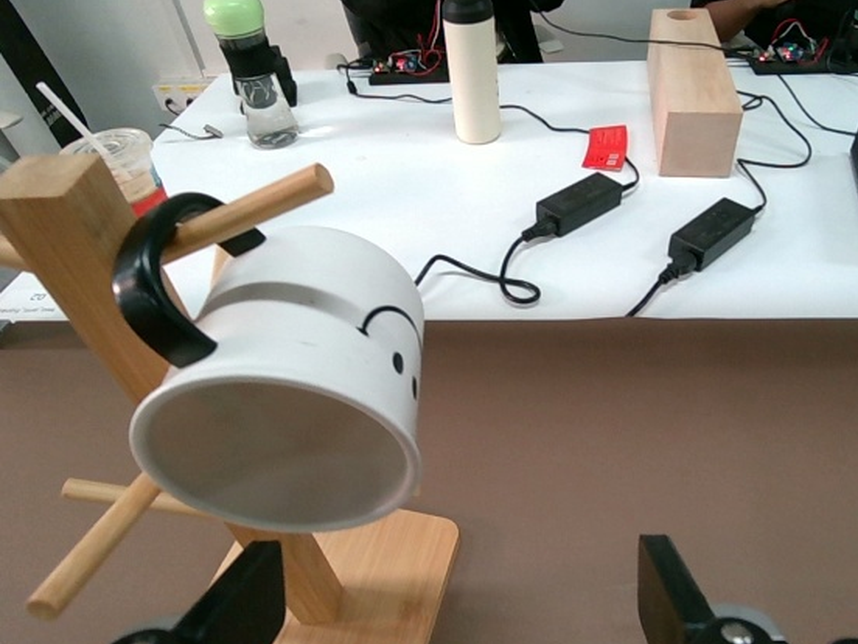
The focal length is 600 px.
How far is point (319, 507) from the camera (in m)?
0.234
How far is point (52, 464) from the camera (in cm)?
51.3
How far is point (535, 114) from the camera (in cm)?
96.6
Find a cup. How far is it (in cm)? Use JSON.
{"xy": [277, 422], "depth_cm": 21.3}
